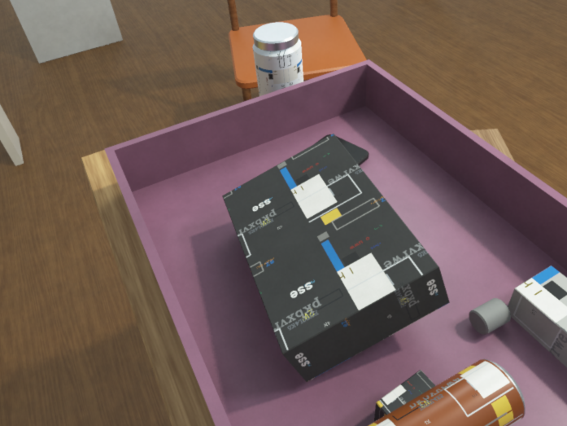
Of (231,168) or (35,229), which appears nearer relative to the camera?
(231,168)

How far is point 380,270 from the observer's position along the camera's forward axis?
0.425m

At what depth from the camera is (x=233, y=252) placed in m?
0.584

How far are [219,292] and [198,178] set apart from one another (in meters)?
0.200

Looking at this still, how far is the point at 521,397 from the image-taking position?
1.279ft

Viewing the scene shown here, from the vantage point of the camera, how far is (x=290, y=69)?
2.322ft

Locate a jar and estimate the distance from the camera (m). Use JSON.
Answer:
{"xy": [277, 57], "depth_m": 0.690}

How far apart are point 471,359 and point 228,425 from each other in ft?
0.779

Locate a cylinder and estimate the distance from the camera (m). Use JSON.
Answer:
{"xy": [490, 316], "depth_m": 0.467}

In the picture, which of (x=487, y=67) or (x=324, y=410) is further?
(x=487, y=67)

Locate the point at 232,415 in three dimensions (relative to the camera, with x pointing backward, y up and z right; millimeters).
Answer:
(-447, -181, -46)

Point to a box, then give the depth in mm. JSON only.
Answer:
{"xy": [330, 257], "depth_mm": 454}

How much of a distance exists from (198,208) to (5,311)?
4.151 feet

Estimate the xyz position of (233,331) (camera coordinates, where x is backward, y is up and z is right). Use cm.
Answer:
(-50.9, -12.0, -5.1)

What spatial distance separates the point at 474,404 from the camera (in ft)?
1.256

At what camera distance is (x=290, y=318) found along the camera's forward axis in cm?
42.9

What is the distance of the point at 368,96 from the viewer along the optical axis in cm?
76.0

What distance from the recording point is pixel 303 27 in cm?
183.1

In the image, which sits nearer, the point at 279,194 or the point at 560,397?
the point at 560,397

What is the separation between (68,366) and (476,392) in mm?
1327
